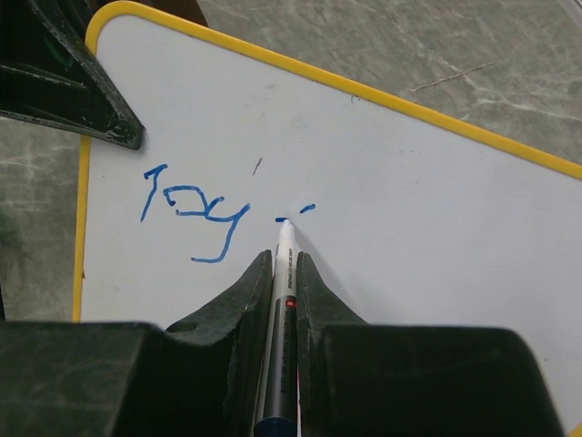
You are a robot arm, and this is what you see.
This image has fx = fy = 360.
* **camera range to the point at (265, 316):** 11.1 cm
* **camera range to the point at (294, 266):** 15.0 cm
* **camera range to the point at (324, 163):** 18.7 cm
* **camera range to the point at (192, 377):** 5.0 cm
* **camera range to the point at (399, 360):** 3.2 cm
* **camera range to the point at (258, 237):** 21.3 cm
